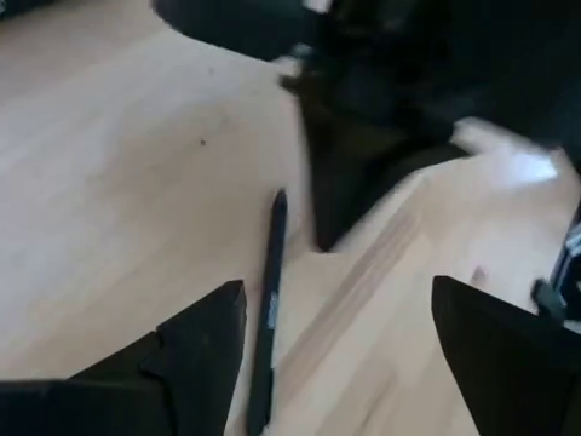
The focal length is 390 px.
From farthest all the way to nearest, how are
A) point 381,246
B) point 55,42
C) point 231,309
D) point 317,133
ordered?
point 381,246
point 55,42
point 317,133
point 231,309

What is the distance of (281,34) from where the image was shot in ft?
0.347

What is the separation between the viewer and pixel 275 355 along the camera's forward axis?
225 mm

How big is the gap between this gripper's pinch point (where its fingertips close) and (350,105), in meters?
0.065

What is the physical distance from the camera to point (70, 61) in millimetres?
201

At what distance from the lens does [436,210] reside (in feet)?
1.067

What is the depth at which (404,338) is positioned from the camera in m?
0.278

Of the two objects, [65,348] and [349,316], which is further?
[349,316]

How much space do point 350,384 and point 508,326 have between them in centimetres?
19.4

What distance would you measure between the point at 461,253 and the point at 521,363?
0.928 feet

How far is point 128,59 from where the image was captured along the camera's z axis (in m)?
0.216

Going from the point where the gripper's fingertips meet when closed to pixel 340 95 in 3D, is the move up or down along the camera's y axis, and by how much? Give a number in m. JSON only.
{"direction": "up", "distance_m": 0.062}

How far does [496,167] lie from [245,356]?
317mm

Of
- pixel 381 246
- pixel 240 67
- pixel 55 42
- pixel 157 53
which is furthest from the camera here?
pixel 381 246

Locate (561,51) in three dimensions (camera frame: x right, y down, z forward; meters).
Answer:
(0.066, -0.040, 0.093)

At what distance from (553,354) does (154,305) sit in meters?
0.176

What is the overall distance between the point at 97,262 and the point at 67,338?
0.117ft

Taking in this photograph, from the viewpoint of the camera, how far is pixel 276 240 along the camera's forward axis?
0.780 ft

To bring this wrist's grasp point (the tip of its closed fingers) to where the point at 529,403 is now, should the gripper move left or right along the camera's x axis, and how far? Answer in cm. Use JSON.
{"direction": "right", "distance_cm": 2.9}

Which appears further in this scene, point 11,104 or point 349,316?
point 349,316

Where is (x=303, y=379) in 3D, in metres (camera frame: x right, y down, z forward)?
(0.008, 0.095, 0.230)

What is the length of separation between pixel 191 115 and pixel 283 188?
0.230 feet

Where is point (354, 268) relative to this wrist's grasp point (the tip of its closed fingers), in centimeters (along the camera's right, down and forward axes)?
(3.1, 1.4, 15.8)

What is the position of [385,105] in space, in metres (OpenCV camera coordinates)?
(0.034, -0.040, 0.138)

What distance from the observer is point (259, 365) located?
21.6 centimetres

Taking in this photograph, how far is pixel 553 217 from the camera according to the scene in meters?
0.430

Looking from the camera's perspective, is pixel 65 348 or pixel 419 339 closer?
pixel 65 348
